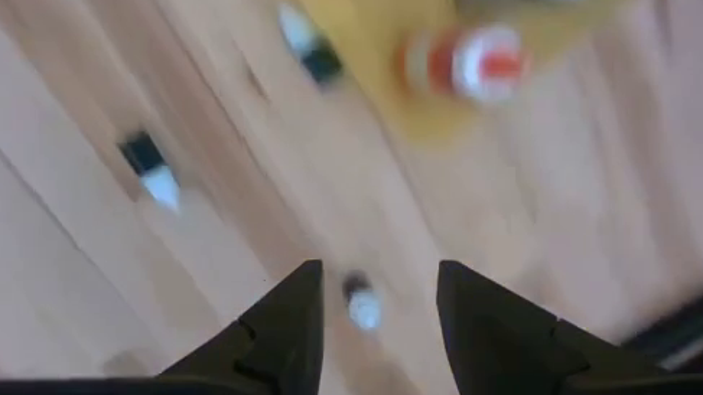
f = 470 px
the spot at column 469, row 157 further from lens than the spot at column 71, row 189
yes
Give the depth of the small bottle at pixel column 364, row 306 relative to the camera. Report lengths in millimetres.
320
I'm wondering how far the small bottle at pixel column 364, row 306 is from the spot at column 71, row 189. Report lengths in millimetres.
199
